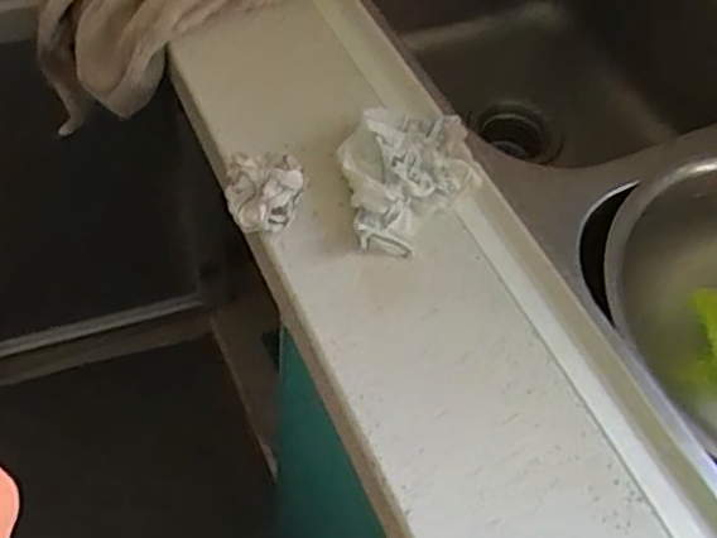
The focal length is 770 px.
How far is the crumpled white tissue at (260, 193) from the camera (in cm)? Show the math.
Endpoints: (224, 190), (304, 190)
Actual size ≈ 5.7 cm
Size in pixels = 304 − 224 = 80 px
Distance from the camera = focal length × actual size ÷ size in pixels = 770 × 5.7 ÷ 80 = 54.9 cm
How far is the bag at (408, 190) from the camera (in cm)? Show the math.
Endpoints: (399, 110), (400, 257)
Actual size ≈ 10.8 cm
Size in pixels = √((400 − 399)² + (257 − 110)²) = 147 px
Distance from the camera = focal length × actual size ÷ size in pixels = 770 × 10.8 ÷ 147 = 56.6 cm
